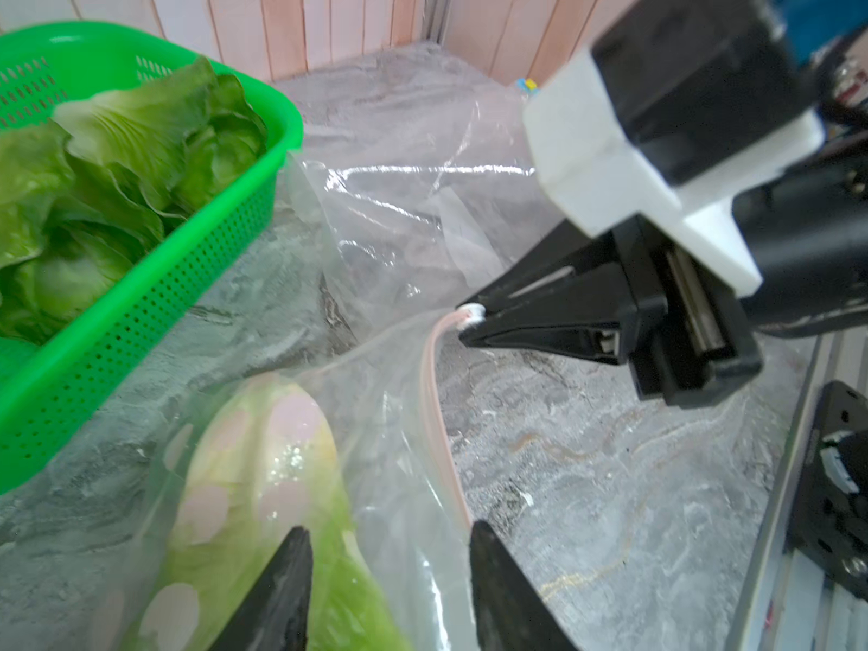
What's the spacing between the jaw tips and the green basket @ (33, 401)?
Answer: 0.185 metres.
